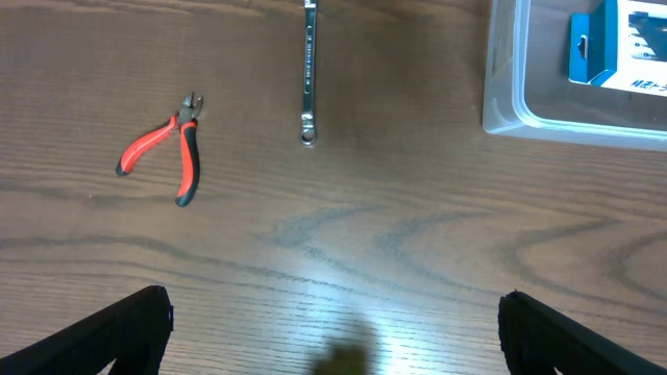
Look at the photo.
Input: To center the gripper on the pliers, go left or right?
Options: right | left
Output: left
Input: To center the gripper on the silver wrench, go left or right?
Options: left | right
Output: left
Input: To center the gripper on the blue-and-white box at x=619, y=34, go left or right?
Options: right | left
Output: right
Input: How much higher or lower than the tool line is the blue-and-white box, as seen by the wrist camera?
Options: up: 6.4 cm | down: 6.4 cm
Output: up: 6.4 cm
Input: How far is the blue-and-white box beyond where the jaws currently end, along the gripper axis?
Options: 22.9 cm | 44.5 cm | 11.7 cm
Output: 22.9 cm
